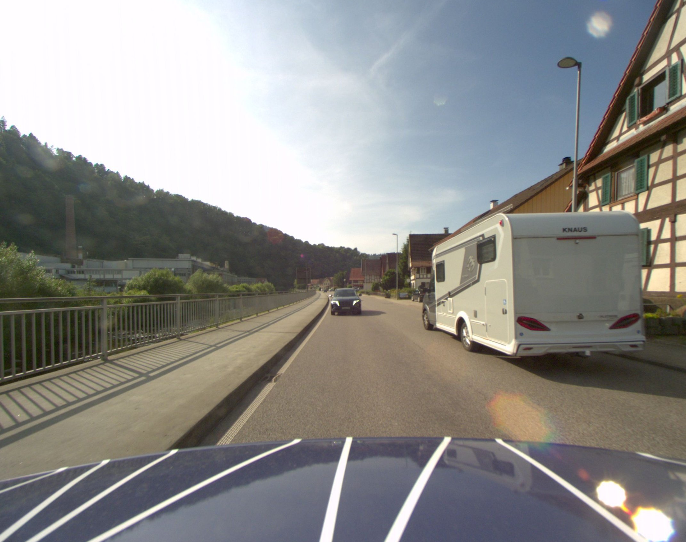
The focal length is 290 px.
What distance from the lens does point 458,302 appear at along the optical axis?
6983 mm

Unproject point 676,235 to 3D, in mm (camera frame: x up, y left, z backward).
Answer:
(443, -4259, -3656)

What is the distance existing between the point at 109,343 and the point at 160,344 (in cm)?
160

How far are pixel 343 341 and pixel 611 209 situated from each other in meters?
7.39

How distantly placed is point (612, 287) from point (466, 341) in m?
3.21

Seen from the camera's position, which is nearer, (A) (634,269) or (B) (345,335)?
(A) (634,269)

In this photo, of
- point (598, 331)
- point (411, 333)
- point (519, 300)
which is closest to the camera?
point (598, 331)

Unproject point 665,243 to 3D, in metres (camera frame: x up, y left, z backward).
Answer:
(0.34, -4.14, -3.67)

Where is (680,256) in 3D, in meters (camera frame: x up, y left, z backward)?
(0.18, -4.34, -3.66)

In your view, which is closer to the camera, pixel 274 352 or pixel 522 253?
pixel 522 253

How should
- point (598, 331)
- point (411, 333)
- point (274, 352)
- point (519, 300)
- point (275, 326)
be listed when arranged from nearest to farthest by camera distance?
point (598, 331) < point (519, 300) < point (274, 352) < point (411, 333) < point (275, 326)

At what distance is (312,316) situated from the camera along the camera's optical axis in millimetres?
15962

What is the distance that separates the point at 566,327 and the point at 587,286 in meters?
0.57

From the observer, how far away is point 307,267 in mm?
45910

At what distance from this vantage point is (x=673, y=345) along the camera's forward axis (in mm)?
3565

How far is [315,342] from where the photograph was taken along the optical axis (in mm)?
9343

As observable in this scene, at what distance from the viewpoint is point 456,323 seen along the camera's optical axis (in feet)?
23.3

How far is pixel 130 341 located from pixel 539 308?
7.59 metres

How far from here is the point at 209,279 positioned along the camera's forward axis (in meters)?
79.7

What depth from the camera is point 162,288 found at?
188ft

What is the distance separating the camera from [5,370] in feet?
12.8

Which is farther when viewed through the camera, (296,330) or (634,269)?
(296,330)

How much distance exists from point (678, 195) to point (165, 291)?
216ft
